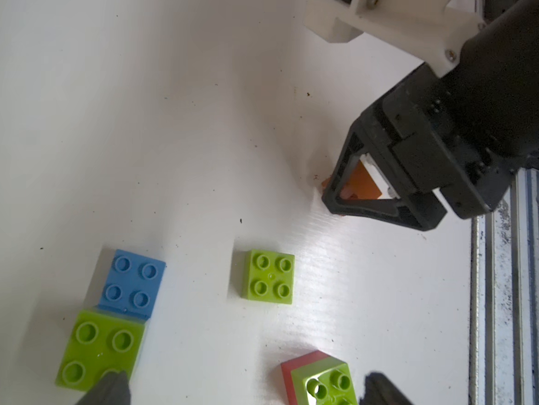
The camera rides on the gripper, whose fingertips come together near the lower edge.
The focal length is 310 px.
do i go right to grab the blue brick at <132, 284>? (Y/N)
N.
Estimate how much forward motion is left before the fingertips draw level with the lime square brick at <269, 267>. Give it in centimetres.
10.9 cm.
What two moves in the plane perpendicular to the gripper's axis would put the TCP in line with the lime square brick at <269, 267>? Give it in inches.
0.6 in to the right / 1.5 in down.
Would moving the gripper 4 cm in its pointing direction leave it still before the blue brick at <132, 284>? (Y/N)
Y.
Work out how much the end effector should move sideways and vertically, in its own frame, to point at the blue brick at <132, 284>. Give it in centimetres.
6.9 cm to the left / 3.2 cm down.
